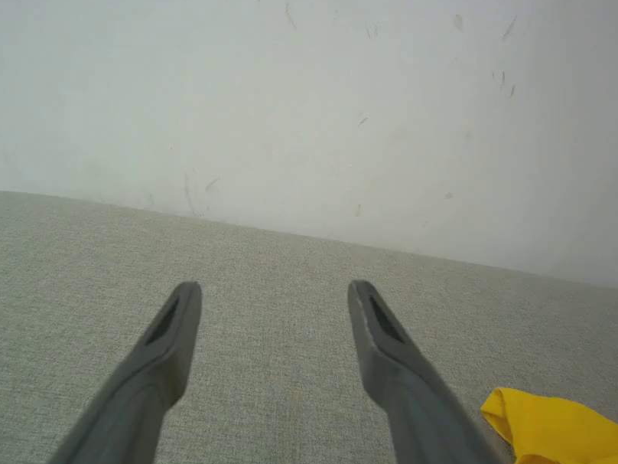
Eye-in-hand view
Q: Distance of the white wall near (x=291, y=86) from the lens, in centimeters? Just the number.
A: 50.6
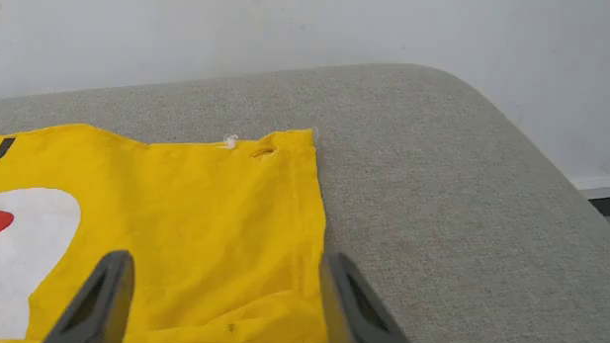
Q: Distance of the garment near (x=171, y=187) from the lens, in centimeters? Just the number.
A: 28.8
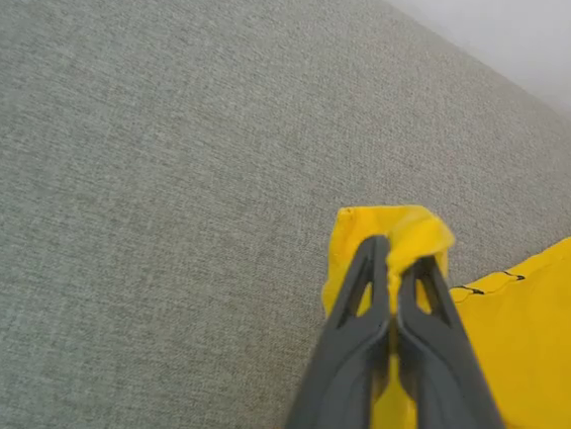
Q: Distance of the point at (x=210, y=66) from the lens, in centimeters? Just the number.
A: 26.6
